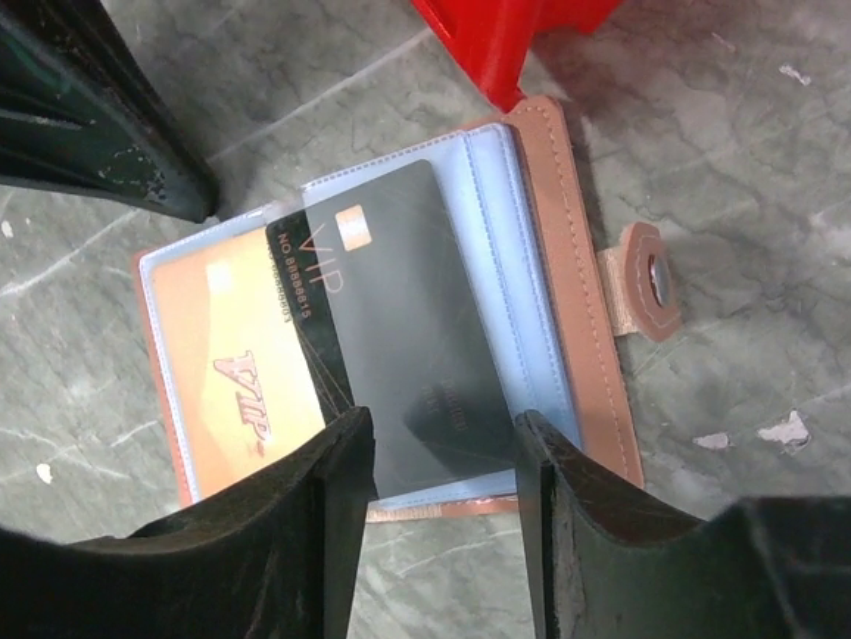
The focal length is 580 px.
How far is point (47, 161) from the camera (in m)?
0.167
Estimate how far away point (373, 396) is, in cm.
16.3
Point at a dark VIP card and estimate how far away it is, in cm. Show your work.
Location: (368, 261)
Edges: (347, 192), (439, 484)
Span in pixels = sqrt((439 - 347)^2 + (484 - 192)^2) = 306 px
Real span ≈ 8.4 cm
Depth = focal length * real span / span in pixels = 580 * 8.4 / 306 = 15.9 cm
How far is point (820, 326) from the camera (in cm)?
12.8
